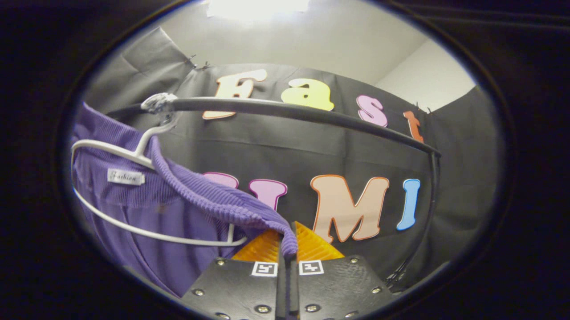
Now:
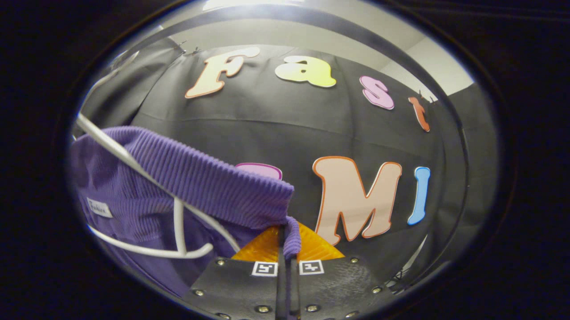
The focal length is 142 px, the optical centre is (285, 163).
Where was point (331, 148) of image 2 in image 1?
[326, 168]
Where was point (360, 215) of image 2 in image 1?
[350, 221]
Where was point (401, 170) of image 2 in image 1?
[389, 183]
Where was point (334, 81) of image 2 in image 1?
[332, 105]
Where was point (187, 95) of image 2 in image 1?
[204, 116]
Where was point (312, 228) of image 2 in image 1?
[311, 229]
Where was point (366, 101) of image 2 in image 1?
[361, 122]
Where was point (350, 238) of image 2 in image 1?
[342, 239]
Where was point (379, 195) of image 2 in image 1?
[367, 205]
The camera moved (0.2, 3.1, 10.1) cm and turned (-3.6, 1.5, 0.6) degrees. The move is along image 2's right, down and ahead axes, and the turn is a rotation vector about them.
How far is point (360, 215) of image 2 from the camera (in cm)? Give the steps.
Same point in image 1: (350, 221)
Lens distortion: too large to triangulate
Depth ≈ 33.8 cm
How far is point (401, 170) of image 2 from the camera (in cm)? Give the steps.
Same point in image 1: (389, 183)
Lens distortion: too large to triangulate
Depth ≈ 38.6 cm
